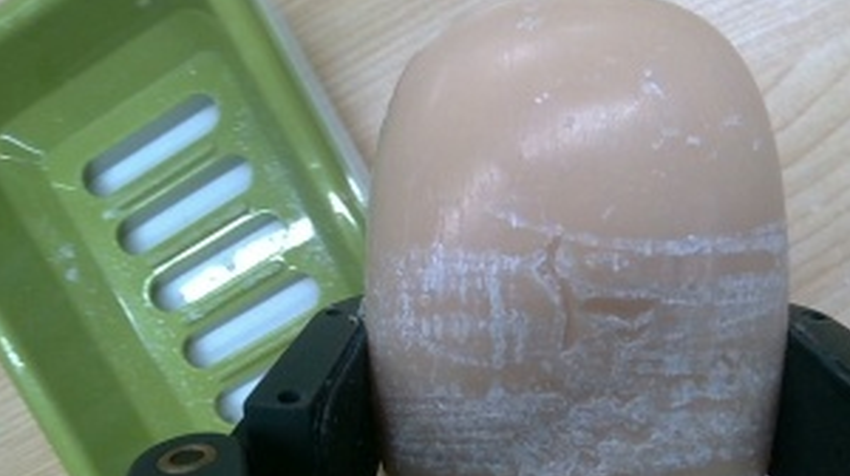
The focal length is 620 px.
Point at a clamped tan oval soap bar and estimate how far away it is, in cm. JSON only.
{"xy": [576, 267], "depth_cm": 7.0}
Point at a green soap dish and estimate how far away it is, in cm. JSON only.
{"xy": [134, 174], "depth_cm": 16.3}
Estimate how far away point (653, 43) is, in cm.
7.4
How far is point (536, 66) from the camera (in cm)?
7.2
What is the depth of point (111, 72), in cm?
15.6
